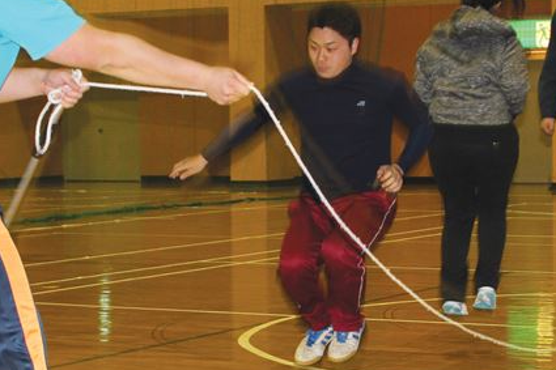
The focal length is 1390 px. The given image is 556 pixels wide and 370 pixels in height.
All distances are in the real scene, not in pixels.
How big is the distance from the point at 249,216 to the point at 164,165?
10562mm

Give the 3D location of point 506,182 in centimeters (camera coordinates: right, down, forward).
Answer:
(122, -1, 737)

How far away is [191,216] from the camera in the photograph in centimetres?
1812

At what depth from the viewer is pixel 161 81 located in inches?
131

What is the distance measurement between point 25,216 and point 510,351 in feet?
39.0

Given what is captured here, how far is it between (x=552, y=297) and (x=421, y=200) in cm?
1203

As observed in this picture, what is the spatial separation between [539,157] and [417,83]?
1809cm

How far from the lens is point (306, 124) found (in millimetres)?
6194

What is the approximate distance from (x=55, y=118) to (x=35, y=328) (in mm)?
688

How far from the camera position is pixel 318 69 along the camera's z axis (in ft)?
20.1

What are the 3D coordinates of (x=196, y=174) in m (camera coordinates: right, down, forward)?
(-0.33, -0.04, 5.72)

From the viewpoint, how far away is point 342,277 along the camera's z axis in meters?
6.32

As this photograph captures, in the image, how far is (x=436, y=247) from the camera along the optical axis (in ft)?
41.9

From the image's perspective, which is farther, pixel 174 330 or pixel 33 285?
pixel 33 285

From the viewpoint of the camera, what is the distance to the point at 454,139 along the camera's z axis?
7.30 meters

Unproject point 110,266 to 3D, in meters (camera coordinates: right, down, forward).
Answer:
(-1.37, 0.67, 11.48)

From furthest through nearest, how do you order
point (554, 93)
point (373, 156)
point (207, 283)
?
point (207, 283)
point (554, 93)
point (373, 156)

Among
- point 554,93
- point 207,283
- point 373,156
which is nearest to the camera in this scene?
point 373,156

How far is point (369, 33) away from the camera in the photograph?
18401mm

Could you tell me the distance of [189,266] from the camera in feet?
37.2

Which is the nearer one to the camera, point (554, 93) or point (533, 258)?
point (554, 93)

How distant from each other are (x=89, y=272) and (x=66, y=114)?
47.1ft

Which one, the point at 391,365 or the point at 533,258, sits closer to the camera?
the point at 391,365
